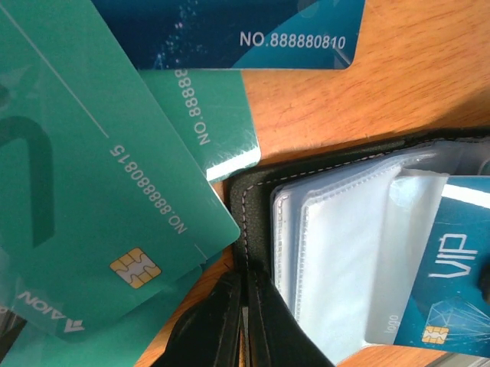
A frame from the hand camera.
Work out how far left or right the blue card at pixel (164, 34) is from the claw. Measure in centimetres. I'd say 1.6 centimetres left.
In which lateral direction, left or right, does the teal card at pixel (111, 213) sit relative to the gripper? I'd say left.
